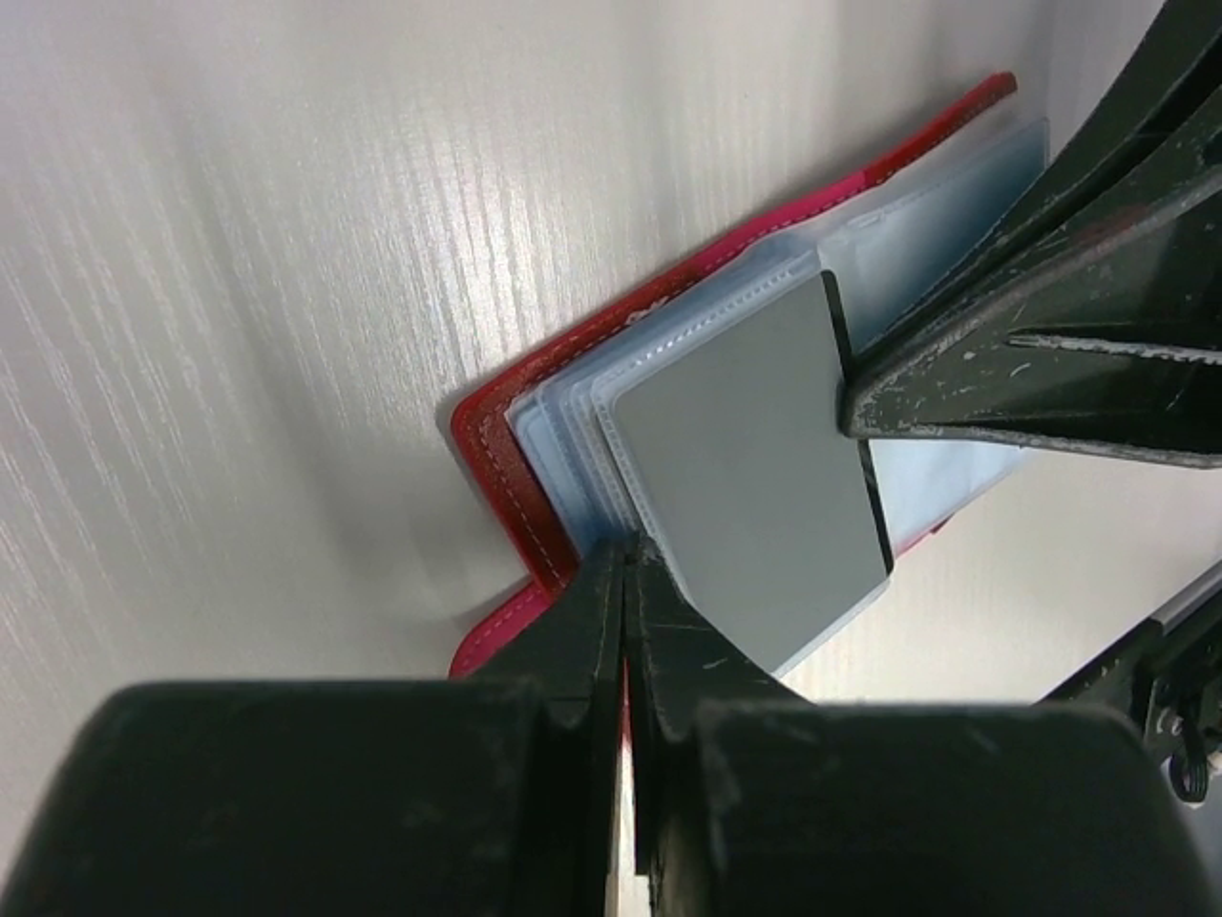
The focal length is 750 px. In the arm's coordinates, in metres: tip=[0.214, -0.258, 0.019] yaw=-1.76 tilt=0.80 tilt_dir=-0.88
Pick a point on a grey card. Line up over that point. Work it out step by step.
Grey card: pixel (757, 501)
Spot straight below the gripper: (600, 539)
Error right in the image ≈ 0.030 m
Error up in the image ≈ 0.007 m
Image right, in the arm's axes = (cos(yaw), sin(yaw)) = (cos(-1.76), sin(-1.76)) = (-0.188, -0.982)
Image up, in the arm's axes = (-sin(yaw), cos(yaw)) = (0.982, -0.188)
Move = error right · image right + error up · image up = 0.030 · (-0.188, -0.982) + 0.007 · (0.982, -0.188) = (0.001, -0.031) m
Goal = tip + move = (0.214, -0.258) + (0.001, -0.031) = (0.215, -0.289) m
Length of the move = √(0.001² + (-0.031)²) = 0.031 m
Lined up before the move (within 0.02 m)? 0.031 ≥ 0.02, so no
